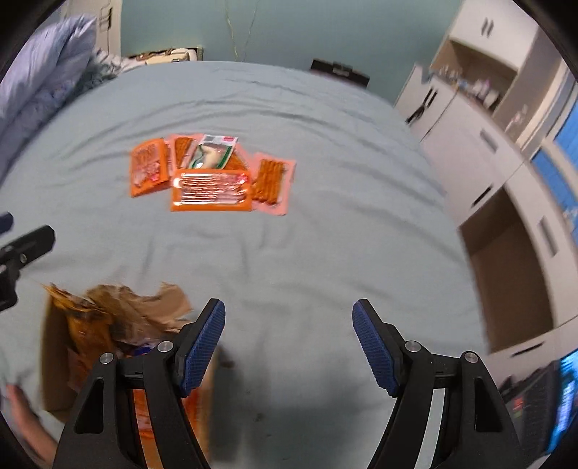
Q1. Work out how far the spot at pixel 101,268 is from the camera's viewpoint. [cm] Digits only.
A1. 21.2

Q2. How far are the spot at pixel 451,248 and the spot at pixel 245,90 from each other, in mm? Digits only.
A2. 641

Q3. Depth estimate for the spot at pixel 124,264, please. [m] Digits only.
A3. 0.224

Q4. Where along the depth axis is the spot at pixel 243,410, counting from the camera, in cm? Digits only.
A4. 17.8

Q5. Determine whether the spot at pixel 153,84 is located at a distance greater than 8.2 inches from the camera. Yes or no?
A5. Yes

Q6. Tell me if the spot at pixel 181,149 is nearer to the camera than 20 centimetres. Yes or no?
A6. No

